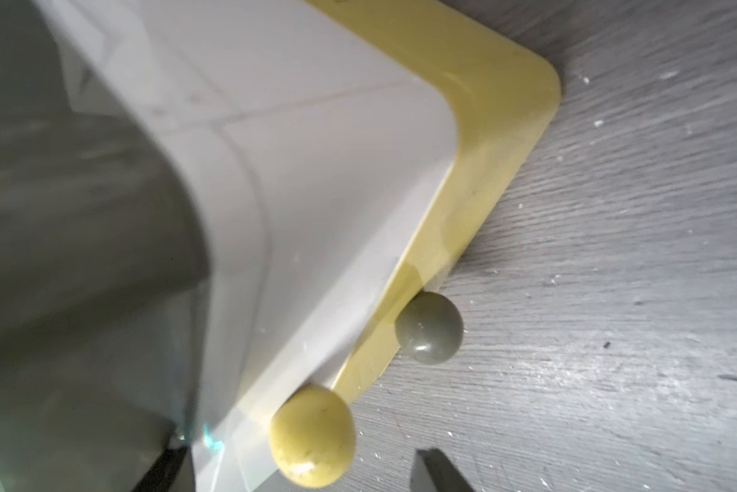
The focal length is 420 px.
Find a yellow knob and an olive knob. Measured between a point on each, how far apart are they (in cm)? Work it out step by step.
Yellow knob: pixel (313, 439), depth: about 13.4 cm
Olive knob: pixel (429, 329), depth: about 17.2 cm
Difference across the image: about 5.3 cm
Depth difference = 17.2 - 13.4 = 3.8 cm
Distance = sqrt(difference across the image^2 + depth difference^2) = sqrt(5.3^2 + 3.8^2) = 6.5 cm
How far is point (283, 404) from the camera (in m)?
0.142
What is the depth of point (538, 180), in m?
0.164
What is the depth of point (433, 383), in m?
0.243
